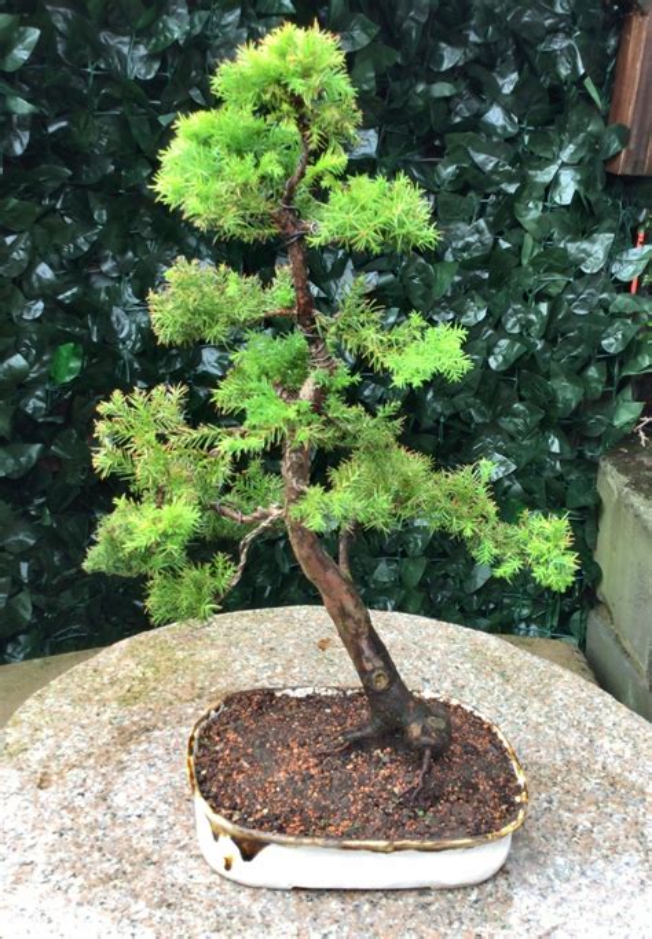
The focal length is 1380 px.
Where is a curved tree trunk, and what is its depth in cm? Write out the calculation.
Pixel: (321, 565)
Edge pixels: (304, 136), (425, 769)
Size in pixels = sqrt((425 - 304)^2 + (769 - 136)^2) = 644 px
True size ≈ 52.0 cm
Distance = focal length * true size / size in pixels = 1380 * 52.0 / 644 = 111.4 cm
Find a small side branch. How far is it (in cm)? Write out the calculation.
Pixel: (249, 540)
Edge pixels: (229, 589), (278, 507)
Size in pixels = sqrt((278 - 229)^2 + (589 - 507)^2) = 96 px
True size ≈ 7.6 cm
Distance = focal length * true size / size in pixels = 1380 * 7.6 / 96 = 109.2 cm
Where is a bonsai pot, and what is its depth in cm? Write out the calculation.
Pixel: (347, 850)
Edge pixels: (196, 820), (509, 842)
Size in pixels = sqrt((509 - 196)^2 + (842 - 820)^2) = 314 px
True size ≈ 23.6 cm
Distance = focal length * true size / size in pixels = 1380 * 23.6 / 314 = 103.7 cm
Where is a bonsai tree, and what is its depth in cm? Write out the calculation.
Pixel: (295, 377)
Edge pixels: (251, 47), (344, 745)
Size in pixels = sqrt((344 - 251)^2 + (745 - 47)^2) = 704 px
True size ≈ 53.3 cm
Distance = focal length * true size / size in pixels = 1380 * 53.3 / 704 = 104.5 cm
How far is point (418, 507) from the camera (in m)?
1.117
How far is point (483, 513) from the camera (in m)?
1.137
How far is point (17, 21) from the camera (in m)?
1.440
